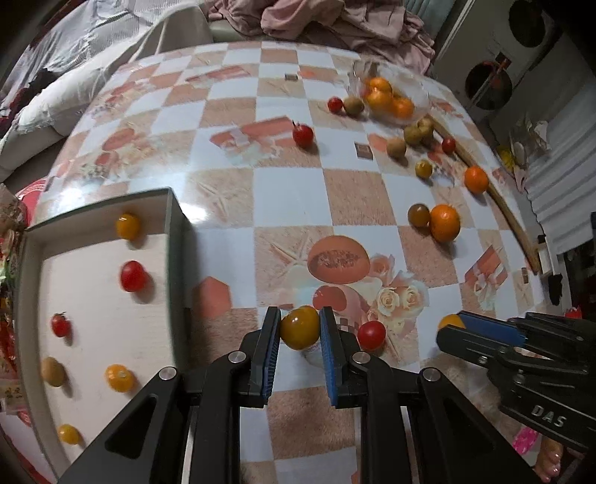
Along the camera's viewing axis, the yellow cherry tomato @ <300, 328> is 11.2 centimetres out.
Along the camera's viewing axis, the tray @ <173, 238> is 14.3 centimetres out.
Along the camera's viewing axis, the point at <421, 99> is 25.4 centimetres out.
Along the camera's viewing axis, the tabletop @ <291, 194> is 19.9 centimetres out.
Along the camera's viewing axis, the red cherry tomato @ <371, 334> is 15.2 centimetres out.
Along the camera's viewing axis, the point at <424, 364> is 16.5 centimetres out.
